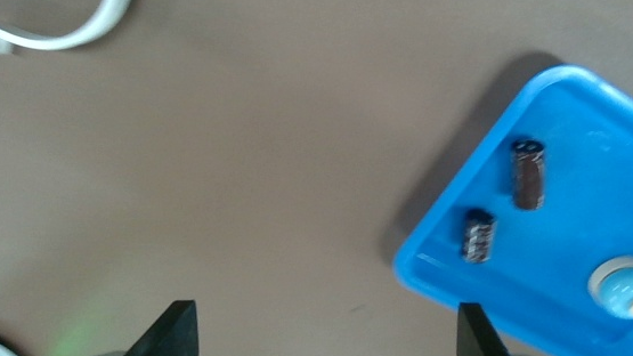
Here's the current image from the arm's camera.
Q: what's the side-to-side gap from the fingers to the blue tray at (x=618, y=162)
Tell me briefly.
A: About 262 mm right, I think.
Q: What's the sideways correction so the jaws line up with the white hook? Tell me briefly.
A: I'd say 289 mm left.
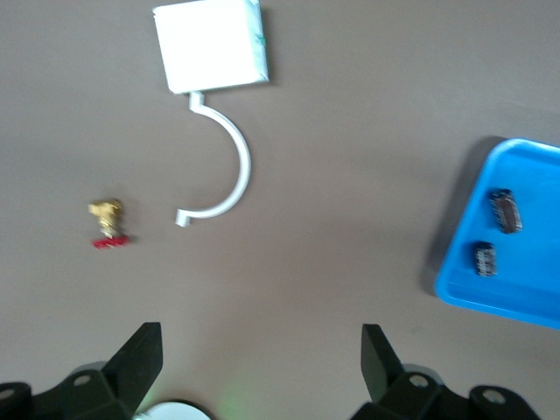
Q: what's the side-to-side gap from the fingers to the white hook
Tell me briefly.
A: About 108 mm left, I think.
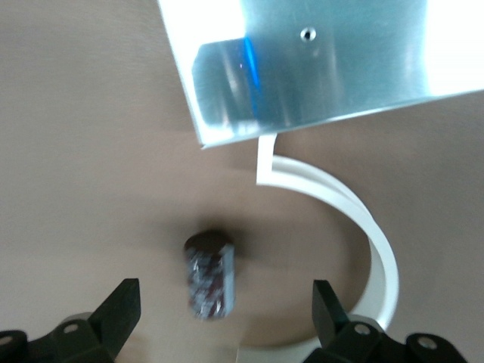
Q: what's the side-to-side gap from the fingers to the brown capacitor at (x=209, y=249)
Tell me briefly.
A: About 10 mm left, I think.
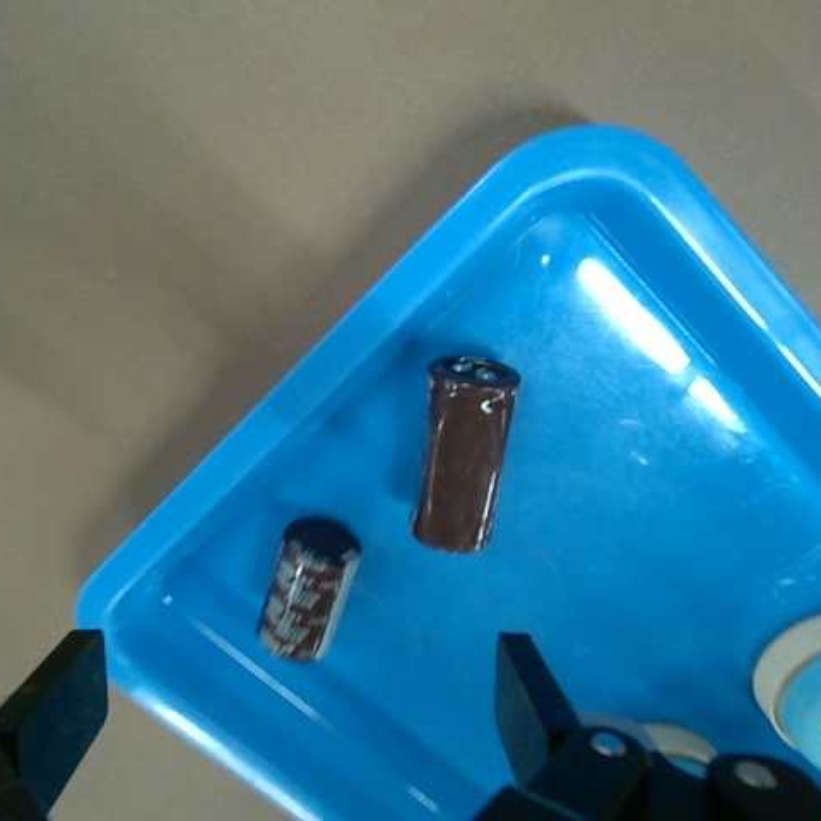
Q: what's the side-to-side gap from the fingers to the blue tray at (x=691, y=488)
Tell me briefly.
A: About 136 mm right, I think.
